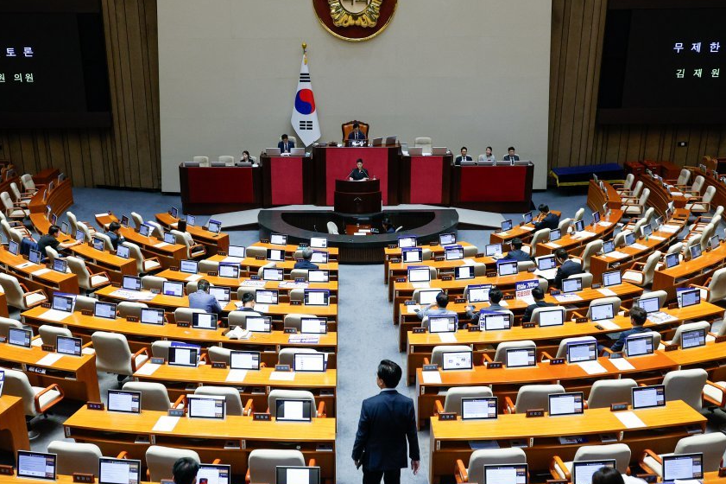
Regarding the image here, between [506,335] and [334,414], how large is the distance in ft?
8.04

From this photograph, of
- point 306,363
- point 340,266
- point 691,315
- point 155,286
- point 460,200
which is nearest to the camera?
point 306,363

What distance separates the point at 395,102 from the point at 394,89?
34 centimetres

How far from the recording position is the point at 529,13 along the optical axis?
1864 cm

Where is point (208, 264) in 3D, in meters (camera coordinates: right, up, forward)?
(-2.55, -0.36, 11.90)

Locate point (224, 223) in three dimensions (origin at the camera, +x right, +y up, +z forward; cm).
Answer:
(-325, 43, 1688)

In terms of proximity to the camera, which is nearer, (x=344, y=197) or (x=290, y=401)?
(x=290, y=401)

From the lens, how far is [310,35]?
18.7m

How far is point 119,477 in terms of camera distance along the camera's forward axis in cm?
549

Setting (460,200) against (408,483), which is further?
(460,200)

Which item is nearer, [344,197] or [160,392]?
[160,392]

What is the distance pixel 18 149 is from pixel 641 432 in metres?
18.4

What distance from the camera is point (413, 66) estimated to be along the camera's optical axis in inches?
747

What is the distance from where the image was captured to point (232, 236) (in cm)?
1638

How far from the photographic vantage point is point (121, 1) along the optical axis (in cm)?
1868

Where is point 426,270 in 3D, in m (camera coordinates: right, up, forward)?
(0.98, -0.44, 11.21)

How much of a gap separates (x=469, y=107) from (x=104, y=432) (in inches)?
584

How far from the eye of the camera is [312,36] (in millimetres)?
18741

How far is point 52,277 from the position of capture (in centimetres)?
1105

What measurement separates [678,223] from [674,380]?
304 inches

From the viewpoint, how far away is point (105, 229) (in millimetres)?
14988

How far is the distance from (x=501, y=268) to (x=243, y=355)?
5.13 m

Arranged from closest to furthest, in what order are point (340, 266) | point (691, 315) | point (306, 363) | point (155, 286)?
1. point (306, 363)
2. point (691, 315)
3. point (155, 286)
4. point (340, 266)
